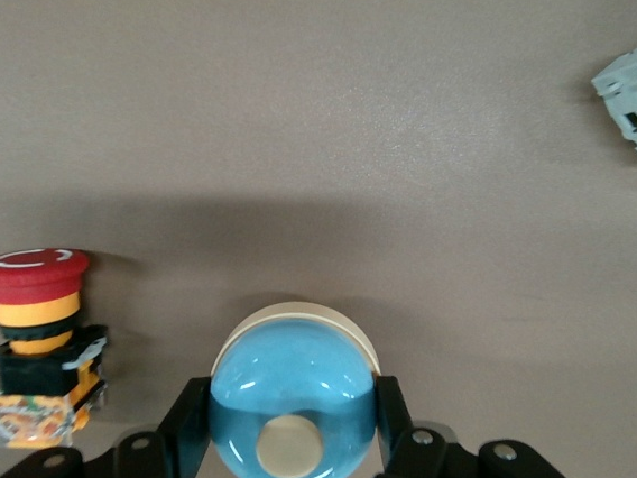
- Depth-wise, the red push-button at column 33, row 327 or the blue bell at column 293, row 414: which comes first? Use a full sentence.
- Of the red push-button at column 33, row 327 and the blue bell at column 293, row 414, the lower depth value goes to the blue bell.
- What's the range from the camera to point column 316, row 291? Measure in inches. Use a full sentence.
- Measured from the camera, point column 316, row 291 is 7.5 inches away.
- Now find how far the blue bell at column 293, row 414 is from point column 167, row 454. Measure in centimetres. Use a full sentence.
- A straight line from point column 167, row 454 to the blue bell at column 293, row 414 would be 3.6 centimetres long.
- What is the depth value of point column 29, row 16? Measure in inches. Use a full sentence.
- In this image, the depth of point column 29, row 16 is roughly 7.0 inches.
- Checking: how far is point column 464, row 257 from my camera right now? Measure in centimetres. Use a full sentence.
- The distance between the lens and point column 464, row 257 is 18.8 centimetres.
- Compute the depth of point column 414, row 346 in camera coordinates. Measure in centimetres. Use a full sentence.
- Relative to the camera, point column 414, row 346 sits at a depth of 19.4 centimetres.
